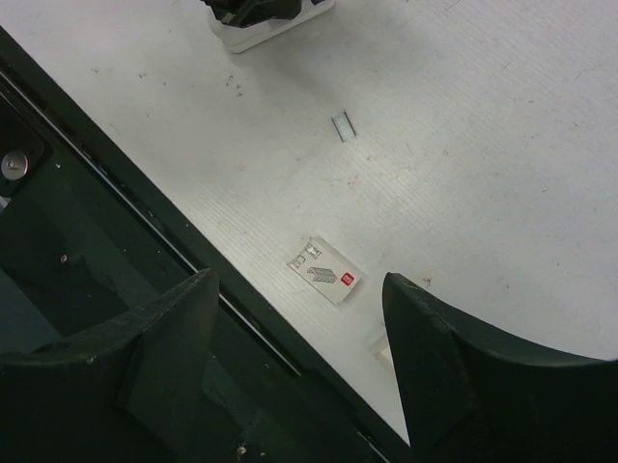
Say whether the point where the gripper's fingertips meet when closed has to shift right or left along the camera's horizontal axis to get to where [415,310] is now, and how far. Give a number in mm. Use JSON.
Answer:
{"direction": "right", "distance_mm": 33}

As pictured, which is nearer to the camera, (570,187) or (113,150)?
(570,187)

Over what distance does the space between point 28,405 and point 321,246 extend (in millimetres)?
262

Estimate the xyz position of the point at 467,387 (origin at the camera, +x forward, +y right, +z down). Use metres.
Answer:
(0.072, 0.031, 0.030)

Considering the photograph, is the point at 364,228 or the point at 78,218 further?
the point at 78,218

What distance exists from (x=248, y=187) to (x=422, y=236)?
15.4cm

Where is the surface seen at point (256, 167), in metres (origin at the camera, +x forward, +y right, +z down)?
(0.336, -0.045, -0.055)

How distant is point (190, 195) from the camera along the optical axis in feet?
1.134

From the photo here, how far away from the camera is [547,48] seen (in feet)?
0.980

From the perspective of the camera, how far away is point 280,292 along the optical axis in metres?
0.327

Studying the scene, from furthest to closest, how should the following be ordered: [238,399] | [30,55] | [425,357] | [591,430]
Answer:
[30,55]
[238,399]
[425,357]
[591,430]

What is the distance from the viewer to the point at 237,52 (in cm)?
34.3

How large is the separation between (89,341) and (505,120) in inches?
12.73

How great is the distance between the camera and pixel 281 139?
0.333 metres

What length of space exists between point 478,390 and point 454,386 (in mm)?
11

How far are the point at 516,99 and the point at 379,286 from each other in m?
0.186

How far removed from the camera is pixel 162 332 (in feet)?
0.295

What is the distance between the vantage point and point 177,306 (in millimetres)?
101

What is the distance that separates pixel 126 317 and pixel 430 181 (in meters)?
0.268

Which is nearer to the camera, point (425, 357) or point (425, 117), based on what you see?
point (425, 357)

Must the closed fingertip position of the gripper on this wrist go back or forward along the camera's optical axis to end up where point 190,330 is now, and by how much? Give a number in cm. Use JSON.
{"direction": "back", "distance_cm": 3.7}

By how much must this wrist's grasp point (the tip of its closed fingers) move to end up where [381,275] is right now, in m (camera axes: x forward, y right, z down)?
(0.164, 0.064, 0.019)

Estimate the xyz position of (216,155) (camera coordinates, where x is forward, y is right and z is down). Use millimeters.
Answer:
(343, -81, -67)

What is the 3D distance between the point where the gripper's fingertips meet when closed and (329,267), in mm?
157

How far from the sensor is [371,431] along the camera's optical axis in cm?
31.4

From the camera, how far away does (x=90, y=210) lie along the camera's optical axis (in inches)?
14.27

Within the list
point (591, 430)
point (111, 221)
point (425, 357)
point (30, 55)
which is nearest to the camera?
point (591, 430)
